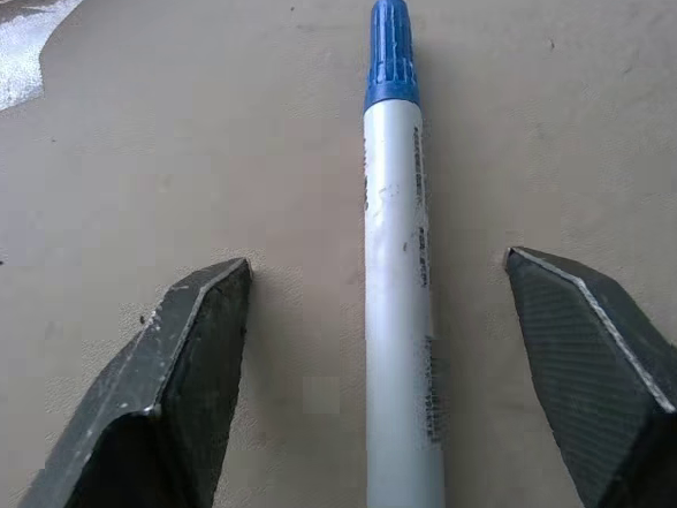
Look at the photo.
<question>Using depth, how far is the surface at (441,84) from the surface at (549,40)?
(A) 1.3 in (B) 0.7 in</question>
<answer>A</answer>
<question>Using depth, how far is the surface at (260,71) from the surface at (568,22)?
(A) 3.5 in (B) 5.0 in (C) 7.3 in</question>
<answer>A</answer>
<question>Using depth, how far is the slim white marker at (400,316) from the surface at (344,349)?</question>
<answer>0.7 in</answer>
